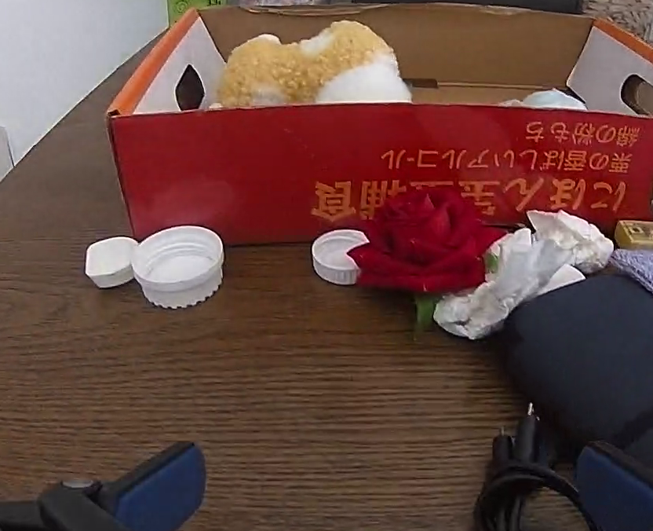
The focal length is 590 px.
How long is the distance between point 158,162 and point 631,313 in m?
0.202

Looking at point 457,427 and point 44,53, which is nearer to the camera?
point 457,427

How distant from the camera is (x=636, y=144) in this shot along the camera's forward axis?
0.813 ft

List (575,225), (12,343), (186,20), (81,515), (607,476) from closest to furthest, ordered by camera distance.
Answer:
1. (81,515)
2. (607,476)
3. (12,343)
4. (575,225)
5. (186,20)

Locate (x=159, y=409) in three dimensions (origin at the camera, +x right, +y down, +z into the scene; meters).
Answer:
(-0.061, 0.051, 0.203)

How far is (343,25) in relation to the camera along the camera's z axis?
12.57 inches

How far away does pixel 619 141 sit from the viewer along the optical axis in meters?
0.247

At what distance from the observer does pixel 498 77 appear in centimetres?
45.8

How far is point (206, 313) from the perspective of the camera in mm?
244

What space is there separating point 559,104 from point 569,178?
4.9 cm

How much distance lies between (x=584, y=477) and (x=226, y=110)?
0.620ft

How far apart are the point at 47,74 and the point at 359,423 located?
83.3 cm

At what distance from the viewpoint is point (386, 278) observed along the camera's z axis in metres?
0.228

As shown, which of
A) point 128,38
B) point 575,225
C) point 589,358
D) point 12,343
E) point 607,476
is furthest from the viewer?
point 128,38

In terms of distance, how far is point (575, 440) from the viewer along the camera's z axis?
169 mm

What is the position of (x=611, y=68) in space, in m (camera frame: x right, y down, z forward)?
(0.216, -0.157, 0.399)

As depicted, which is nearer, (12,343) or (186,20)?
(12,343)

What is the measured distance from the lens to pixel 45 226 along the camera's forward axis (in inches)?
12.06

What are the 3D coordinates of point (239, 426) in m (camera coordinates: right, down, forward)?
(-0.031, 0.055, 0.197)

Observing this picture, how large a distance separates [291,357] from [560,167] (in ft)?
0.492

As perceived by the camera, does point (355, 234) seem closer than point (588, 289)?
No

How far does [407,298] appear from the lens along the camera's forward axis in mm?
248

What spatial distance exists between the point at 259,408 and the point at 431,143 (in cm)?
13.1
